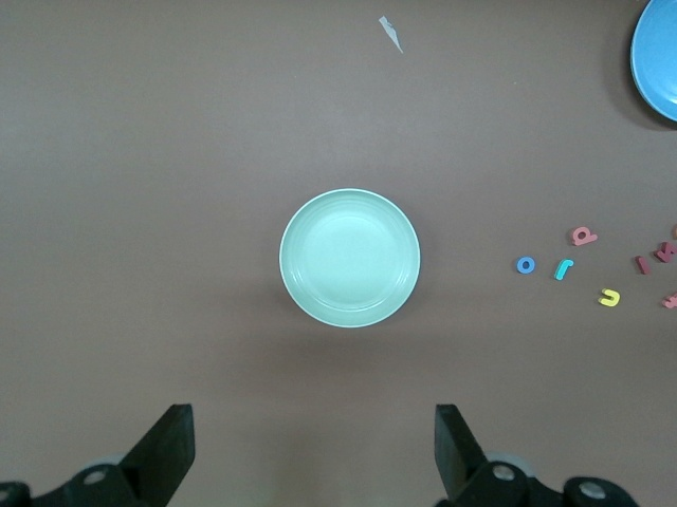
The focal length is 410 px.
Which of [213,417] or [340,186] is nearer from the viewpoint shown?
[340,186]

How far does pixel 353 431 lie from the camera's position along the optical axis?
64.2cm

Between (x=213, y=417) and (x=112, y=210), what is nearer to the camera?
(x=112, y=210)

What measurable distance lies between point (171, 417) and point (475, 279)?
528mm

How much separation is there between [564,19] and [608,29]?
61 millimetres

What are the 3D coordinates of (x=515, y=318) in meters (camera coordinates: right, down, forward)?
(0.259, 0.090, 0.608)

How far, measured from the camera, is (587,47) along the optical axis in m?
0.548

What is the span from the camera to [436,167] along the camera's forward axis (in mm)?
578

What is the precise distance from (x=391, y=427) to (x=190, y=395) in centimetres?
31.9

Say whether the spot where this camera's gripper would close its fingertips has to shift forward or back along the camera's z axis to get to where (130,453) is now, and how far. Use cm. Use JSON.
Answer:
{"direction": "back", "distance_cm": 4.9}

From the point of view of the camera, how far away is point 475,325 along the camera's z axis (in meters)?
0.612

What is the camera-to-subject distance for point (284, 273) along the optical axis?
1.906ft

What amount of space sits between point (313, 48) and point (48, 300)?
54.7cm

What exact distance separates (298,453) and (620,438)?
0.504 metres

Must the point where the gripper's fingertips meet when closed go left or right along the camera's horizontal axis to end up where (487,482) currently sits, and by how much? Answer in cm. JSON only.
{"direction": "right", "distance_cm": 4.6}

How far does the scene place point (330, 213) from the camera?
58.5cm

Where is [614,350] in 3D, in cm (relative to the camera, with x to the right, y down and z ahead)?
(41.0, 13.9, 61.2)

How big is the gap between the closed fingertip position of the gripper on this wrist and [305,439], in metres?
0.535

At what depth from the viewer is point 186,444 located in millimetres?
144

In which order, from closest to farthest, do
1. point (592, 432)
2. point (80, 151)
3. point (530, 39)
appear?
point (530, 39), point (80, 151), point (592, 432)

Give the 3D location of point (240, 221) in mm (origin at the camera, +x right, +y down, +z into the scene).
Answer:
(-147, -54, 597)

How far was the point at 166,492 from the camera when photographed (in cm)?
12.5

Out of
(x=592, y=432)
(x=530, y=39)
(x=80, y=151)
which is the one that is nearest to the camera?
(x=530, y=39)

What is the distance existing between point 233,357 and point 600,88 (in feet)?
2.141

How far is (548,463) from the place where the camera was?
0.641m

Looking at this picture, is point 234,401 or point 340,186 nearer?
point 340,186

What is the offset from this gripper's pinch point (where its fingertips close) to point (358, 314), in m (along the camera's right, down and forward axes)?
(0.034, 0.019, 0.432)
